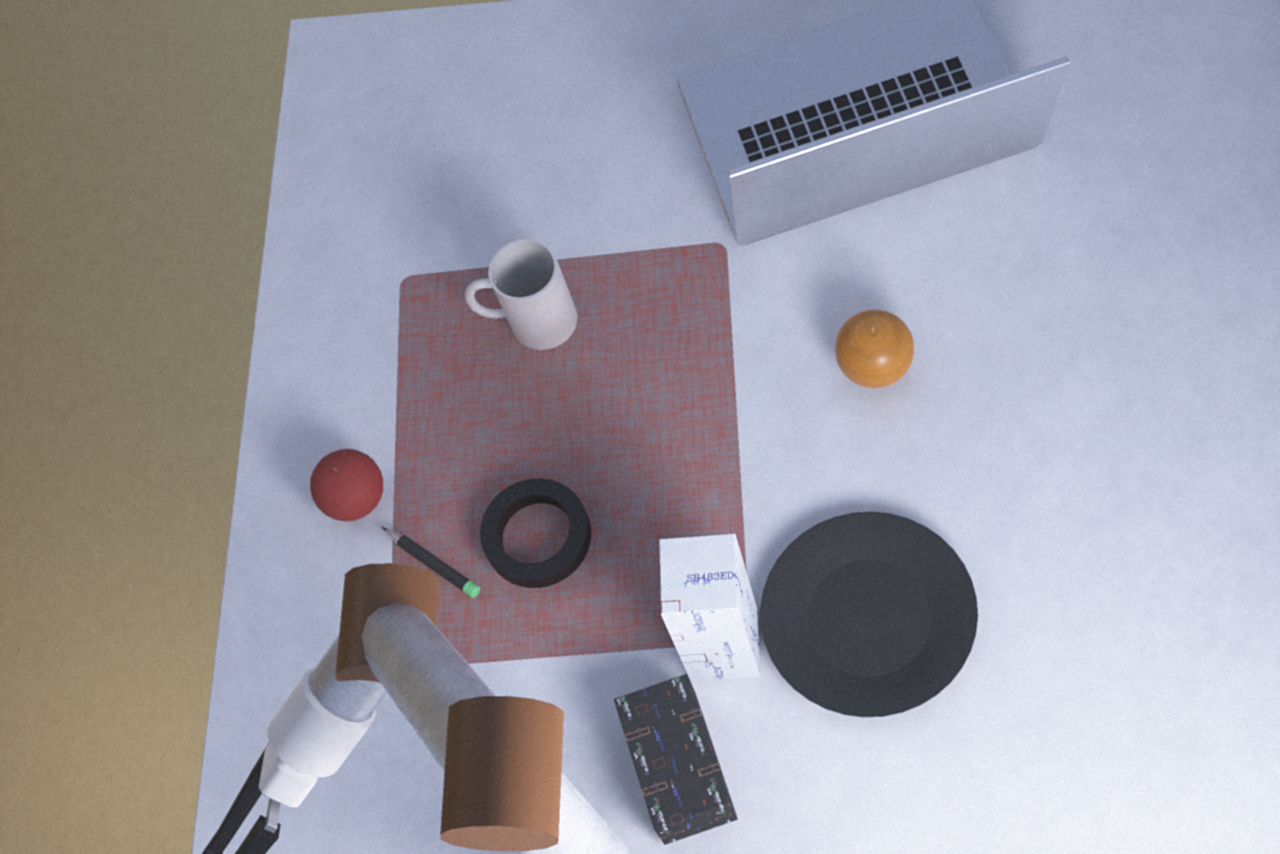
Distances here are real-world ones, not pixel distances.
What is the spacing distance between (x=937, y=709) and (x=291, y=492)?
72.7 centimetres

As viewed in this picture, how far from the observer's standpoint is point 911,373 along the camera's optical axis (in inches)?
75.45

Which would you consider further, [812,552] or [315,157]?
[315,157]

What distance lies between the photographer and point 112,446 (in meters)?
3.035

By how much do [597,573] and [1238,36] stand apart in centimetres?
93.4

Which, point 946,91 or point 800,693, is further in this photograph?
point 946,91

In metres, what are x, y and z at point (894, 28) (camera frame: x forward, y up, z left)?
(2.089, 0.458, -0.292)

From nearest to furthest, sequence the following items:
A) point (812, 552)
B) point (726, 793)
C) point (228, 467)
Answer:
1. point (726, 793)
2. point (812, 552)
3. point (228, 467)

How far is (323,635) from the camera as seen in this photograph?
189.5 cm

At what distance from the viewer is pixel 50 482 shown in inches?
119.09

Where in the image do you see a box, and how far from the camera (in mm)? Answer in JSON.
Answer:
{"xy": [709, 607], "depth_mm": 1623}

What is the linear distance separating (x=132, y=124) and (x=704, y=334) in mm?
1730

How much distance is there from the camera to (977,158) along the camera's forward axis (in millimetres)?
1979

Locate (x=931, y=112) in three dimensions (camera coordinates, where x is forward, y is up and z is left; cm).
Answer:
(179.9, 31.1, -28.8)

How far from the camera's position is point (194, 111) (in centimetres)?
330.5

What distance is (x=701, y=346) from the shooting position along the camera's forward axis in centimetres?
196.8

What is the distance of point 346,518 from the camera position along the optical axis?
1.909 meters

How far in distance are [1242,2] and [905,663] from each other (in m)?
0.864
